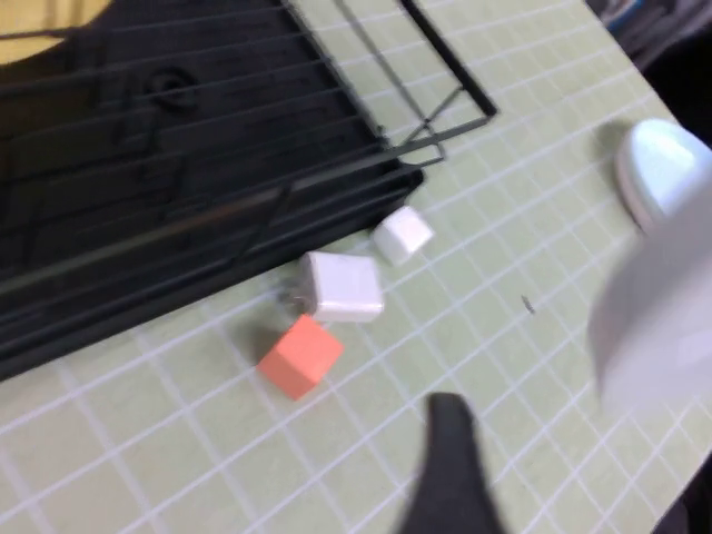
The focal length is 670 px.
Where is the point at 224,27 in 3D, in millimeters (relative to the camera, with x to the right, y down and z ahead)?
(-108, -210, 570)

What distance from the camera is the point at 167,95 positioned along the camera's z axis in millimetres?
508

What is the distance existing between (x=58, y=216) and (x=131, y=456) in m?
0.154

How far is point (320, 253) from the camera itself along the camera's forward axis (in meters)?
0.488

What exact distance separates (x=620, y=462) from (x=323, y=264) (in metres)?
0.311

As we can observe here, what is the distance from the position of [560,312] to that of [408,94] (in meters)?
0.259

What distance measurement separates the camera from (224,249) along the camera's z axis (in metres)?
0.445

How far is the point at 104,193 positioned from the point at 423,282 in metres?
0.258

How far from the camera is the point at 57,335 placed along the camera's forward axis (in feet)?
1.227

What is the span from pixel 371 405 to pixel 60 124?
28.7cm

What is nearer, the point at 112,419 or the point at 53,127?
the point at 112,419

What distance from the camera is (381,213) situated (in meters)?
0.540

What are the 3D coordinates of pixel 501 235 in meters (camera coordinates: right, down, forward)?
(0.141, -0.039, 0.638)

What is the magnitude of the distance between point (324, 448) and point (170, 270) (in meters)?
0.154

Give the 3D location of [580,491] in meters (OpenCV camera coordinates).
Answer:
(0.180, 0.170, 0.536)

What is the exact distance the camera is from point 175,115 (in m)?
0.507

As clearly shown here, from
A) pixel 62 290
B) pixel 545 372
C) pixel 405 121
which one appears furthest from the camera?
pixel 405 121

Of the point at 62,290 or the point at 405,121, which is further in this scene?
the point at 405,121

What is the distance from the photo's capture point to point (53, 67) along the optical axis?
471 mm

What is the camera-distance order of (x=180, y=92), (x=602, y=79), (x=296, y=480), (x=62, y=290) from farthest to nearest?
(x=602, y=79) > (x=180, y=92) > (x=296, y=480) > (x=62, y=290)

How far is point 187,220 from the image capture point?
327 mm

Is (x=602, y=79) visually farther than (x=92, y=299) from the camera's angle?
Yes

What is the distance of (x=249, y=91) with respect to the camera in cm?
55.4
